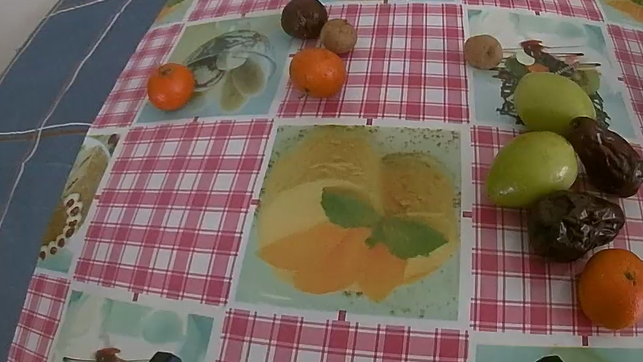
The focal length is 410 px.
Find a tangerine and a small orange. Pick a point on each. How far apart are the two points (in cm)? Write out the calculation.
Tangerine: at (318, 71), depth ≈ 23.2 cm
Small orange: at (614, 285), depth ≈ 15.6 cm
Offset in the image plane ≈ 18.3 cm
Depth offset = 23.2 - 15.6 = 7.6 cm
Total distance = sqrt(offset in the image plane^2 + depth offset^2) = sqrt(18.3^2 + 7.6^2) = 19.8 cm
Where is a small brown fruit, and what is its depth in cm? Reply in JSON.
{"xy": [303, 17], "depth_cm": 26.2}
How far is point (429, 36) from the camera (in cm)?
27.0
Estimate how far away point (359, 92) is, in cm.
25.4
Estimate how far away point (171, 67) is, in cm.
25.3
